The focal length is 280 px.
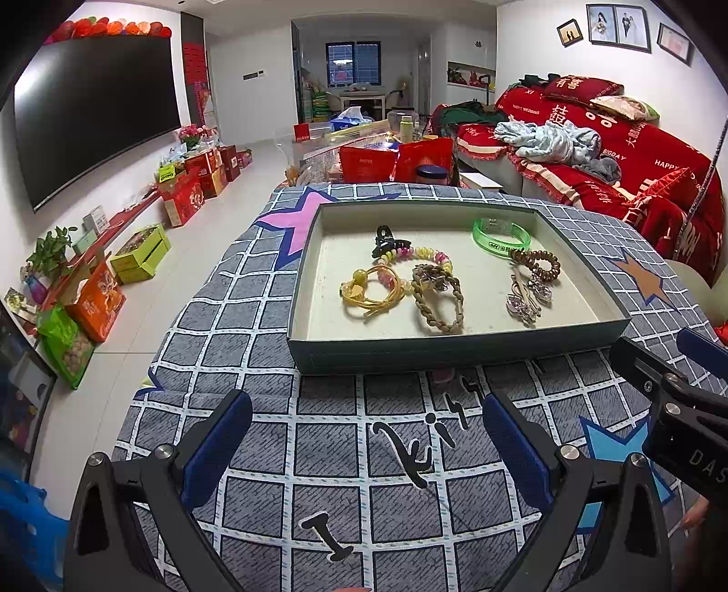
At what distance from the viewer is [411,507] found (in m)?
0.123

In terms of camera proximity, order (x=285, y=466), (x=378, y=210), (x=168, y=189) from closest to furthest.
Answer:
(x=285, y=466) → (x=378, y=210) → (x=168, y=189)

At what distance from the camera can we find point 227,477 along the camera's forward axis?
132mm

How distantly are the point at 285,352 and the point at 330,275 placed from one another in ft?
0.312

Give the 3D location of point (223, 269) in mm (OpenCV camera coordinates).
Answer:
(-158, -47, 279)

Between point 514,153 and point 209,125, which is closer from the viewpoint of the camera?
point 514,153

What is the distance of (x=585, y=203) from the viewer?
0.860 metres

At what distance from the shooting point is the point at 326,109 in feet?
15.029

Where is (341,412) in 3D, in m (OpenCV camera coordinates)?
(-0.016, 0.062, 0.166)

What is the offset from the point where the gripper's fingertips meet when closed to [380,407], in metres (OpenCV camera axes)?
(0.009, 0.025, 0.038)

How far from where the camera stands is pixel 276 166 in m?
2.571

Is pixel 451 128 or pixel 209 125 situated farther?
pixel 209 125

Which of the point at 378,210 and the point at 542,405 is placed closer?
the point at 542,405

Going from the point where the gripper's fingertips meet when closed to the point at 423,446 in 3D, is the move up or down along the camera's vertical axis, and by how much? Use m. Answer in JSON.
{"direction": "down", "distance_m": 0.044}

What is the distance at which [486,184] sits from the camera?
4.969 feet

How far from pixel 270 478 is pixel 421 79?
6.109 meters

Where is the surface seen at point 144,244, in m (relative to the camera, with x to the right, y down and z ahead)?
(-1.282, -0.388, 1.211)

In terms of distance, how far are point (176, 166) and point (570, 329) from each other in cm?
274.4

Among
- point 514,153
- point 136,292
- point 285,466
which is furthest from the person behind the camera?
point 514,153

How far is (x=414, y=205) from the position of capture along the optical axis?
0.314 m

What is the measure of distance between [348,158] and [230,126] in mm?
4247

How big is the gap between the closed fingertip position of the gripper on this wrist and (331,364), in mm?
53

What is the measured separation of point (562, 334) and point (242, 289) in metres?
0.281

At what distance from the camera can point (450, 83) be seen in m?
3.252

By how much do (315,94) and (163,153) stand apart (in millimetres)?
3935

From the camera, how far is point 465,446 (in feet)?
0.481

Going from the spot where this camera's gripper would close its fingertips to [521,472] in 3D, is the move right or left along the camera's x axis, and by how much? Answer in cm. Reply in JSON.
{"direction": "right", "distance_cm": 5.0}
